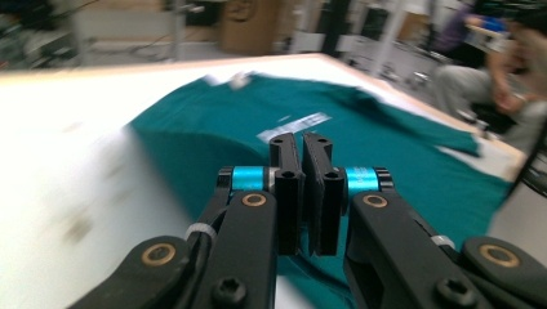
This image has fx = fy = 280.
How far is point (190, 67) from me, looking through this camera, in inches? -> 22.5 in.
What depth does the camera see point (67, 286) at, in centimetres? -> 19.0 cm.
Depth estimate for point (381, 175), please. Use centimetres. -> 8.8 cm.
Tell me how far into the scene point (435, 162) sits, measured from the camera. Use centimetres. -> 43.0 cm.
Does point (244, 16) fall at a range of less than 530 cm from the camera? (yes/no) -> Yes.
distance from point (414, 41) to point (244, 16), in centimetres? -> 269.1 cm.
